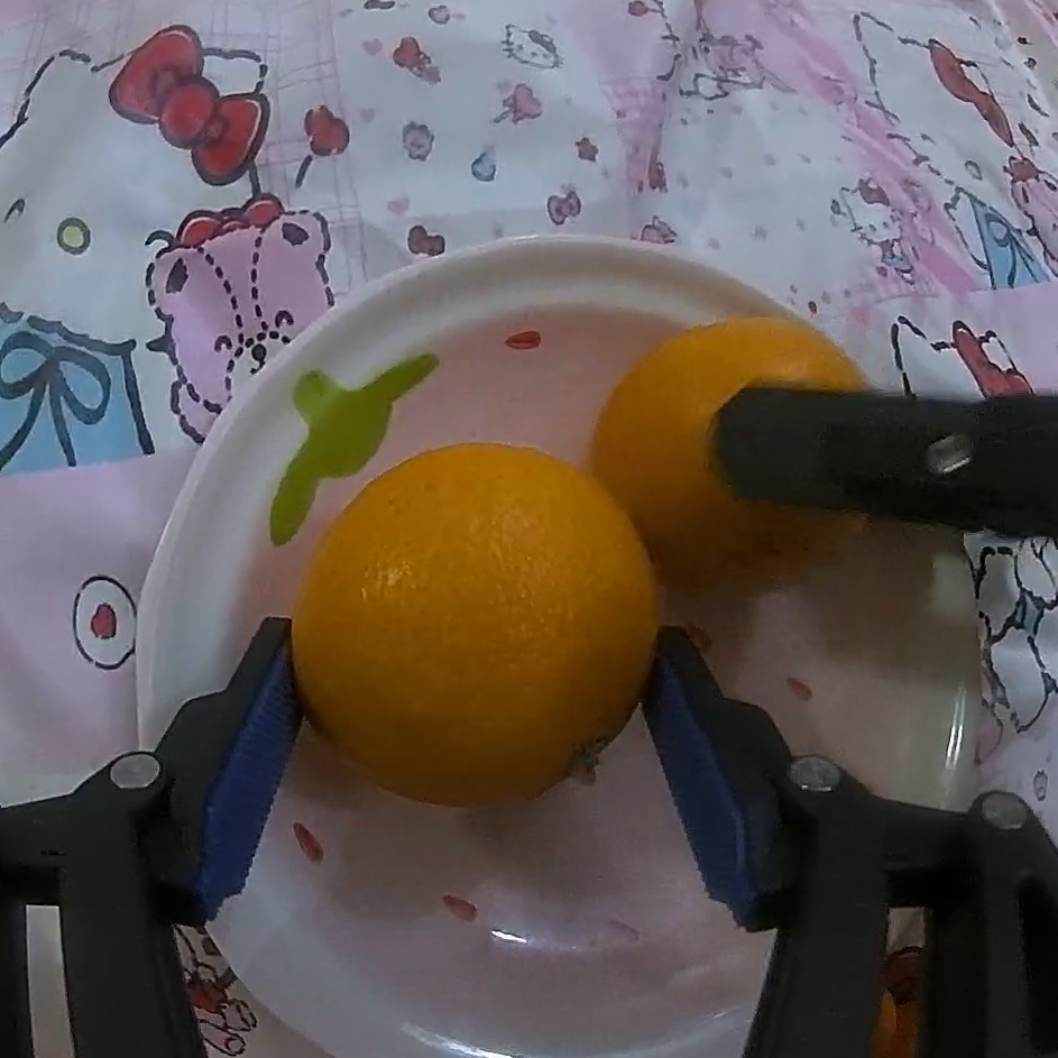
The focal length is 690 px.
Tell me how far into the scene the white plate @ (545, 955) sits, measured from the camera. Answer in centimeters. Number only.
12.5
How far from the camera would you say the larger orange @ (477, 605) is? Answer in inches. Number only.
3.6
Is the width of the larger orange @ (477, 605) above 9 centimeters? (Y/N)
N.
